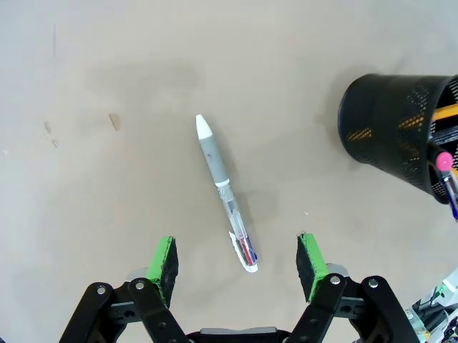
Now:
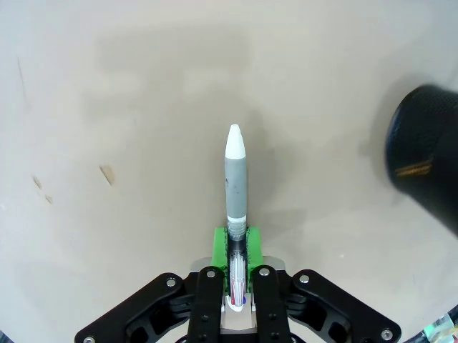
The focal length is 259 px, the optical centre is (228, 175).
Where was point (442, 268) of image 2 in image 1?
[400, 249]
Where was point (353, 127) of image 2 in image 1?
[309, 102]
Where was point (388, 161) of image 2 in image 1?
[339, 132]
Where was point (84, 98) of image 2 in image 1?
[107, 59]
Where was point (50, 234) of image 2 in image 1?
[47, 179]
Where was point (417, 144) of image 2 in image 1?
[359, 112]
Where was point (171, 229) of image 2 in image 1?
[160, 175]
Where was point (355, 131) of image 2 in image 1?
[311, 105]
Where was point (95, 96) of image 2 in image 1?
[117, 58]
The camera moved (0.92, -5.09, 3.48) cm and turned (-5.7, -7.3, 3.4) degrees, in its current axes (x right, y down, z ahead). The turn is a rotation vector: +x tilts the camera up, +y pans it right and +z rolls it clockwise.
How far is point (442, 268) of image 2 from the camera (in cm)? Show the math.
Match in image 1: (400, 249)
Lens distortion: too large to triangulate
Depth ≈ 20.2 cm
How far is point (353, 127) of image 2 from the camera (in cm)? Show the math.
Match in image 1: (309, 102)
Lens distortion: too large to triangulate
Depth ≈ 13.7 cm
